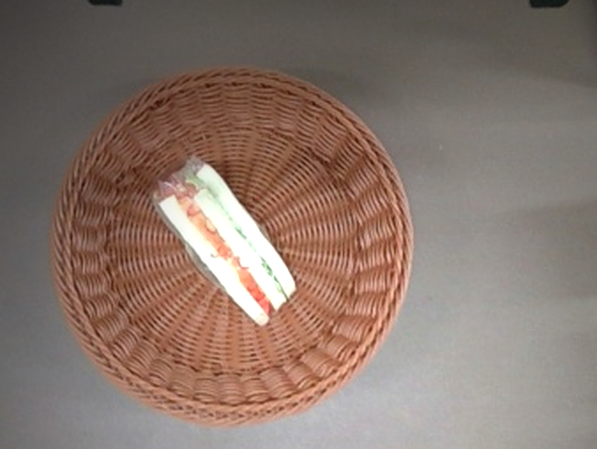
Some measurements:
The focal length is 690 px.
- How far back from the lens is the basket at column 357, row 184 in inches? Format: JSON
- {"value_in": 23.8}
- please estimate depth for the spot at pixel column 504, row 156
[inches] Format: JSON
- {"value_in": 25.2}
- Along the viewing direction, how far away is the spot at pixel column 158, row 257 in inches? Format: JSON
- {"value_in": 23.3}
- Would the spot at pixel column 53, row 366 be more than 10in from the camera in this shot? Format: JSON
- {"value": true}
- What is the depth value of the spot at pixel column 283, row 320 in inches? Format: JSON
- {"value_in": 23.4}
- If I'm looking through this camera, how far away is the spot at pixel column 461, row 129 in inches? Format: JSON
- {"value_in": 25.3}
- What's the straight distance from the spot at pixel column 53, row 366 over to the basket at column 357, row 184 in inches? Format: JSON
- {"value_in": 12.1}
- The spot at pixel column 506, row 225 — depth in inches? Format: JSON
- {"value_in": 24.9}
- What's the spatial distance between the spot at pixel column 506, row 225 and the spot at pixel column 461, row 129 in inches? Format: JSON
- {"value_in": 3.8}
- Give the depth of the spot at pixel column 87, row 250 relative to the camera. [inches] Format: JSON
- {"value_in": 22.3}
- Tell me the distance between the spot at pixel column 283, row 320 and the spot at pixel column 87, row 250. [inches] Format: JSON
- {"value_in": 7.0}
